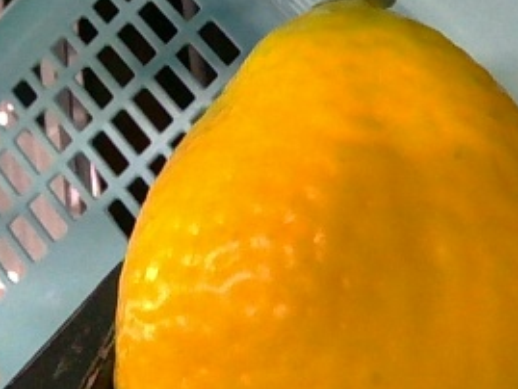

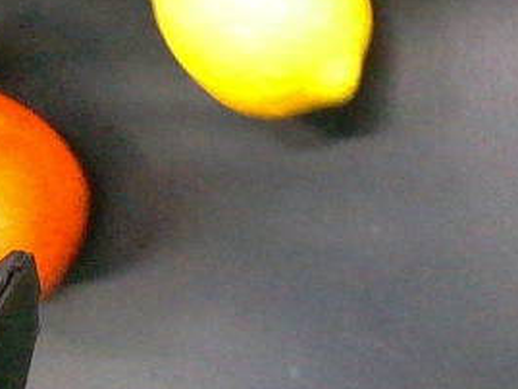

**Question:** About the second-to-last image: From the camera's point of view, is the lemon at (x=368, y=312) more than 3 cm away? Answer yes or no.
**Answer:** Yes.

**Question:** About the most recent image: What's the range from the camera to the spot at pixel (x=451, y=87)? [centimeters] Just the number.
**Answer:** 24.9

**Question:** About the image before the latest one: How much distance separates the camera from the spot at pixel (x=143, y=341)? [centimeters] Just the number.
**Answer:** 7.2

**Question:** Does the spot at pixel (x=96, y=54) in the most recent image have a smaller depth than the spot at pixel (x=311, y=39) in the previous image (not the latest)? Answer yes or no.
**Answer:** No.

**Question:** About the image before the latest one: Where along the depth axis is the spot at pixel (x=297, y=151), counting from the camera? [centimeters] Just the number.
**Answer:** 6.9

